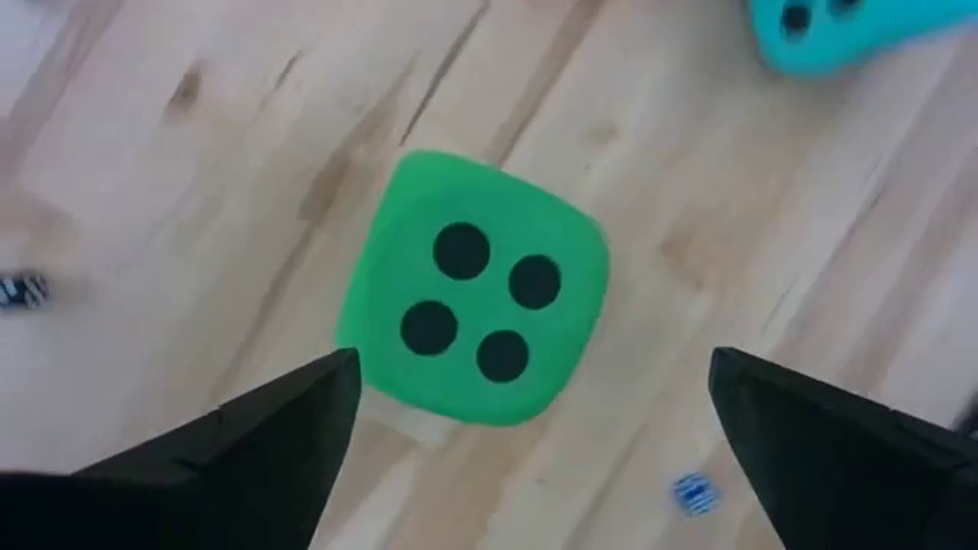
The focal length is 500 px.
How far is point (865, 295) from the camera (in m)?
0.274
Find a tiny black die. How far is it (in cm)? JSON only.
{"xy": [22, 284], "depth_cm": 19.1}
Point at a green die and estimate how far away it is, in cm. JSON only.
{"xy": [480, 283], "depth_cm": 15.0}
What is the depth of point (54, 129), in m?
0.192
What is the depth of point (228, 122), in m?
0.204
